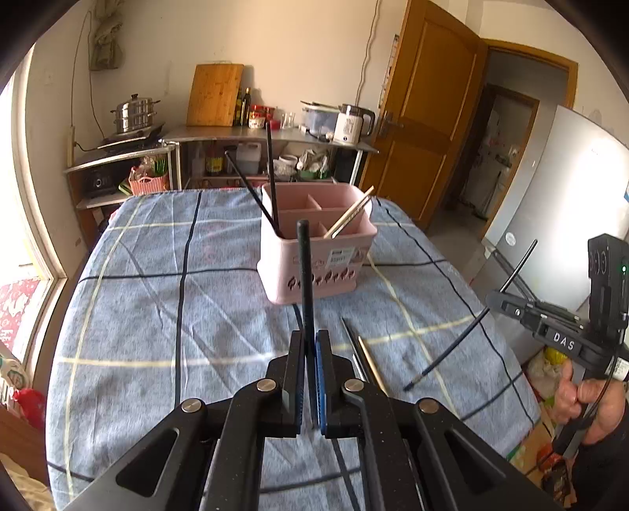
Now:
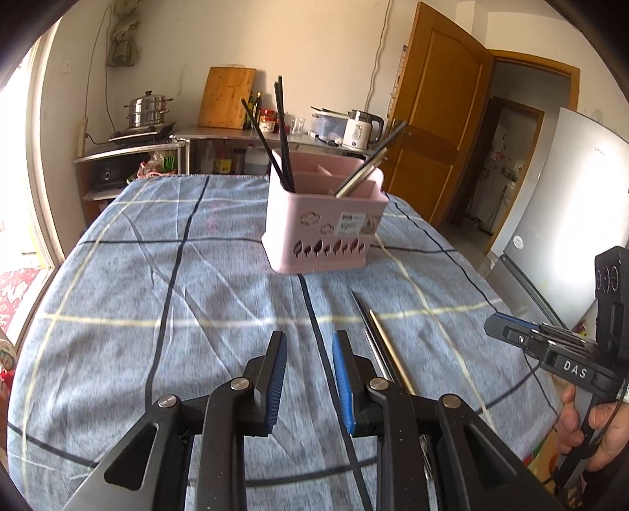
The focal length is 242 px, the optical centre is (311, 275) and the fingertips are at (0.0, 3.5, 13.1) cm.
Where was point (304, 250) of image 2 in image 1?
[298, 284]
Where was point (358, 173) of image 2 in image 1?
[347, 212]
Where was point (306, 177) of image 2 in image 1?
[296, 215]
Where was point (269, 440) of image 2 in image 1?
[278, 457]
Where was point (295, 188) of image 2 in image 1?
[285, 236]
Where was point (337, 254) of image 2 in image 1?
[329, 282]
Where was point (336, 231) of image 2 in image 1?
[327, 265]
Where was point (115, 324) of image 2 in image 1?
[134, 365]
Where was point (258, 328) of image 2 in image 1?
[260, 362]
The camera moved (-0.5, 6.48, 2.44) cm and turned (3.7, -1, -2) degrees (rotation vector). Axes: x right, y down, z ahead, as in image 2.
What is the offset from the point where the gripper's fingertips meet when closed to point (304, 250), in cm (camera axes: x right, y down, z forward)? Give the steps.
In image 1: (298, 284)
Lens distortion: small
Without the rotation = (298, 284) rotated by (-3.7, 1, 2) degrees = (302, 299)
Parallax in y = 299 - 250 = 49 px
Pixels from centre = 299 - 275 = 24 px
Depth = (focal length * move down - pixels from centre * move ahead) / parallax = (242 * 6.48 - 24 * 2.44) / 49 = (1568.16 - 58.56) / 49 = 1509.6 / 49 = 30.8 cm
Right of the camera = (x - centre x) * depth / focal length = (304 - 311) * 30.8 / 242 = -0.9 cm
Down from the camera = (y - centre y) * depth / focal length = (250 - 275) * 30.8 / 242 = -3.2 cm
From the fingertips = (right, down, depth) - fingertips = (-0.9, -3.2, 30.8) - (0.0, 3.5, 13.1) = (-0.9, -6.7, 17.7) cm
Would closing now pinch that exact spot? no
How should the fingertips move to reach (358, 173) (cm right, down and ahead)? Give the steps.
In image 1: (347, 212)
Lens distortion: too large to triangulate
Depth: about 26.0 cm
Right of the camera: about 5.4 cm
Down from the camera: about -11.8 cm
From the fingertips = (right, down, depth) - fingertips = (5.4, -11.8, 26.0) - (0.0, 3.5, 13.1) = (5.4, -15.3, 12.9) cm
Would closing now pinch that exact spot? no
